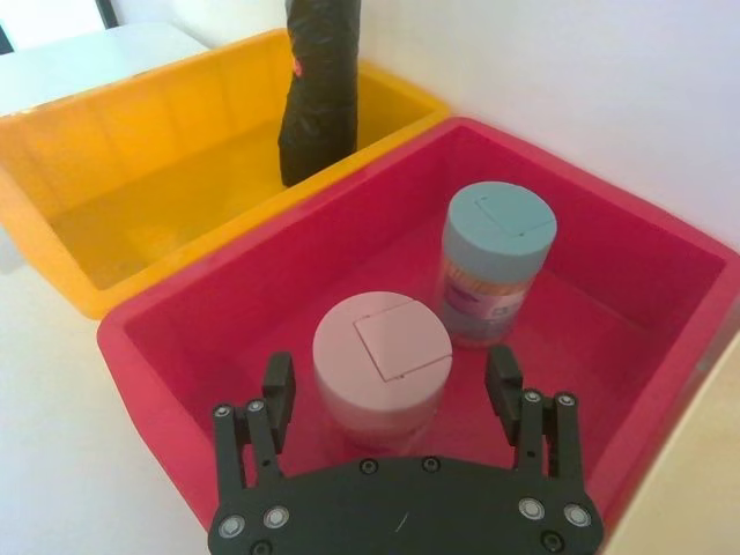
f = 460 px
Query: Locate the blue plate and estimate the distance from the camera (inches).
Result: blue plate not found
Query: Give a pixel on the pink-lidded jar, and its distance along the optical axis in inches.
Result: 382,364, 6 inches
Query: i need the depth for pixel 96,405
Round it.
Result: ~9 inches
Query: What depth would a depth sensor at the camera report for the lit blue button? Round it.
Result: not in the image
